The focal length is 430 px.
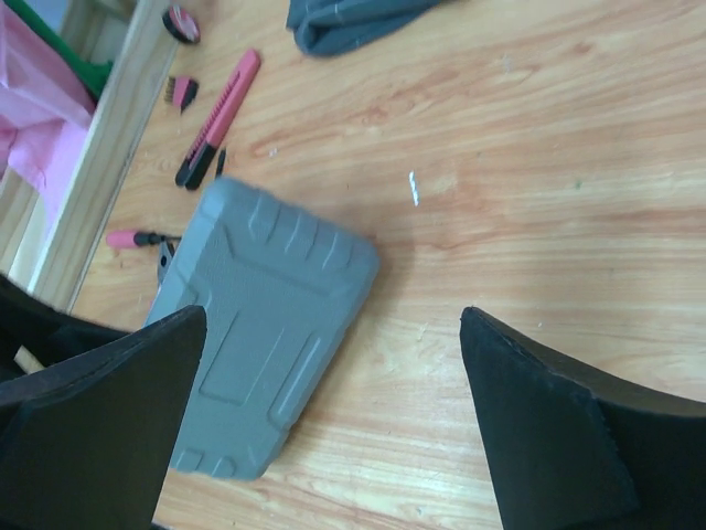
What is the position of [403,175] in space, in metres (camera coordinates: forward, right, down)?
(0.320, 0.040, -0.065)

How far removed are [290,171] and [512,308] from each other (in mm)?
225

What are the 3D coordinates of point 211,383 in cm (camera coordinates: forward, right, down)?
(27.0, -8.8, 7.7)

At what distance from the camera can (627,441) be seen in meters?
0.06

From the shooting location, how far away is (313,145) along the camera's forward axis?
0.38 metres

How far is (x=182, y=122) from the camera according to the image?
0.49 m

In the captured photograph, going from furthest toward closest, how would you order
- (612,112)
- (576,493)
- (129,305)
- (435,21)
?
(129,305) > (435,21) > (612,112) > (576,493)

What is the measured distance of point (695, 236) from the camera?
0.716 feet

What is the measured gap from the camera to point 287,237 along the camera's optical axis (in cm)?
25.0

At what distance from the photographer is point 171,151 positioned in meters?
0.50

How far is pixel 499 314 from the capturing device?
26.6 cm

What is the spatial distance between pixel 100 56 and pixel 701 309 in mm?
744

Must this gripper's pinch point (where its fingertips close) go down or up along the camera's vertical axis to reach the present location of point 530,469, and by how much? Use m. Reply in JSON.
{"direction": "down", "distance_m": 0.027}

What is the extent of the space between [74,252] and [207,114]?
0.839ft

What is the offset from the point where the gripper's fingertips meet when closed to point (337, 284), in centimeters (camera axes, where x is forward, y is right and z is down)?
(11.9, -0.2, -0.6)

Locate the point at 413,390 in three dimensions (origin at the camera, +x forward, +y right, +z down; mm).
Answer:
(288, 42, 86)

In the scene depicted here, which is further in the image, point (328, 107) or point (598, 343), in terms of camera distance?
point (328, 107)

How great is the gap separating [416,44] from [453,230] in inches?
6.10

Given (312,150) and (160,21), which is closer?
(312,150)

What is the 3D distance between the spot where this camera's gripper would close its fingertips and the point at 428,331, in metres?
0.15

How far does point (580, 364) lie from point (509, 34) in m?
0.27

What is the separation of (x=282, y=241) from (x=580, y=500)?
20.0cm

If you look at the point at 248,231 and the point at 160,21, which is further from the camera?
the point at 160,21

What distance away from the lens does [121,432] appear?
96 mm

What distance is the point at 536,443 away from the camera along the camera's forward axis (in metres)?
0.09

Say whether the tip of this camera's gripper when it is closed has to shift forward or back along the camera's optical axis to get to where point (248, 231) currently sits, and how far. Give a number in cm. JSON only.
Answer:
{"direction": "forward", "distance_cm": 9.3}

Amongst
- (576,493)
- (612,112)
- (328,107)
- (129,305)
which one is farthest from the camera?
(129,305)
